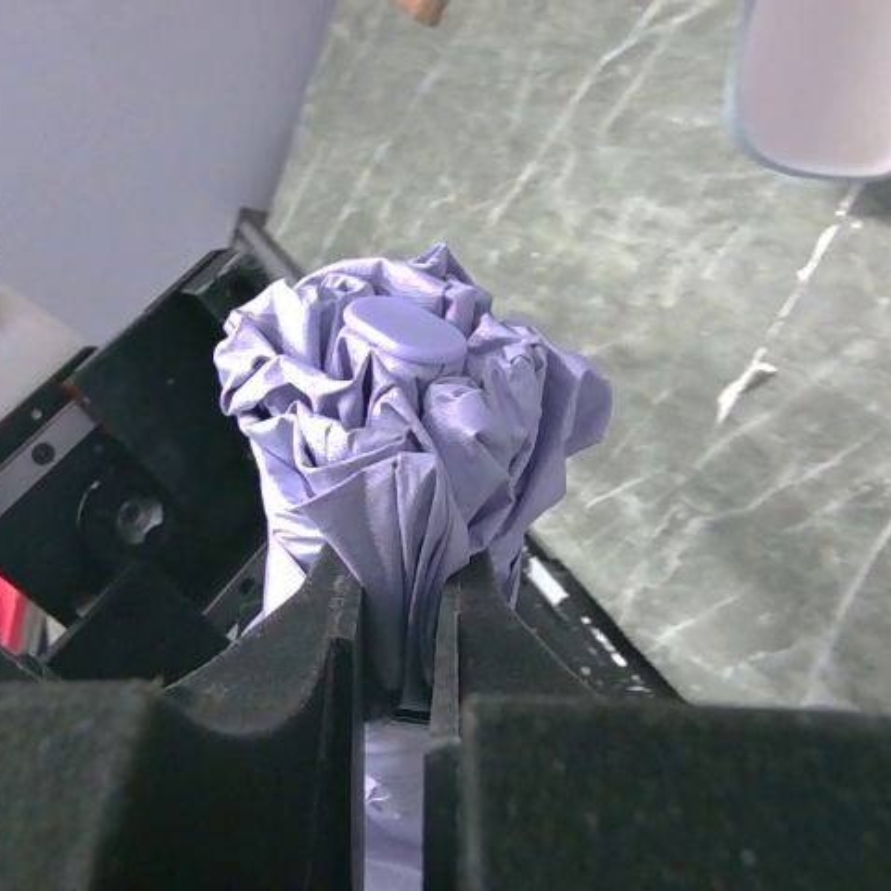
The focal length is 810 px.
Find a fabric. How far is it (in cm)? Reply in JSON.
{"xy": [413, 446], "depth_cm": 12.4}
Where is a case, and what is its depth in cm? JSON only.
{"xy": [856, 75], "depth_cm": 27.1}
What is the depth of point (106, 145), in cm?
67.1
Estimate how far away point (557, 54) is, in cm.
42.9
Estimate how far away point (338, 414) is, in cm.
13.2
